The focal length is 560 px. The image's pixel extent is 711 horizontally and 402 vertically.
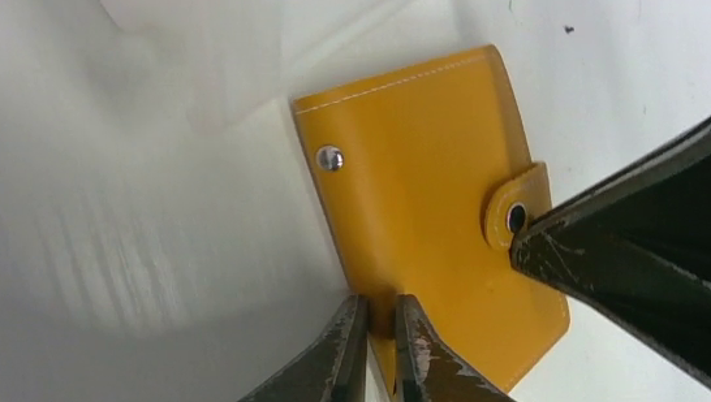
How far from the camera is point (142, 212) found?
0.372ft

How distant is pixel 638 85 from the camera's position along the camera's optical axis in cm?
24.1

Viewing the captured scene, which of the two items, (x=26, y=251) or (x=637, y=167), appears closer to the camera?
(x=26, y=251)

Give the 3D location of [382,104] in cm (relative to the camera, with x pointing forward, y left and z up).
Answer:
(14.3, -0.7, 2.4)

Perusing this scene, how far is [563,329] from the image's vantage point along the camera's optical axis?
0.196 meters

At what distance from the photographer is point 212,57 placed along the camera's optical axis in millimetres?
125

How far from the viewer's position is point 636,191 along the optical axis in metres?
0.129

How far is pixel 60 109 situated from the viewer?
0.106m

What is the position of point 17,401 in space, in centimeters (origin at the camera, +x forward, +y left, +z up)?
(9.8, 5.9, -3.5)

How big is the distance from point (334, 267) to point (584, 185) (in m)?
0.118

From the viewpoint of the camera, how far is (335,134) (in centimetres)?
13.6

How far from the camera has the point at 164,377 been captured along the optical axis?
0.113 metres

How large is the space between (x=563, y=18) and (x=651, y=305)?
120mm

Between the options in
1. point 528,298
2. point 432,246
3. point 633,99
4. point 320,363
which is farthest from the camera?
point 633,99

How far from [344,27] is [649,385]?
0.668ft

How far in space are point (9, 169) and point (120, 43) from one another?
3.2cm

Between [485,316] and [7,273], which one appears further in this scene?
[485,316]

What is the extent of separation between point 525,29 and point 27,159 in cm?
15.6

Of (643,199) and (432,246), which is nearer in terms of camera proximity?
(643,199)

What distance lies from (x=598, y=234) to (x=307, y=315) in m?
0.076

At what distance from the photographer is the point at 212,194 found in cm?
12.2

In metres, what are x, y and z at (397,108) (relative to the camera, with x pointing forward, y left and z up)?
(0.147, -0.011, 0.024)

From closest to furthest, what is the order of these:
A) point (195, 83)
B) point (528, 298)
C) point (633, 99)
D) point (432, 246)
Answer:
point (195, 83)
point (432, 246)
point (528, 298)
point (633, 99)
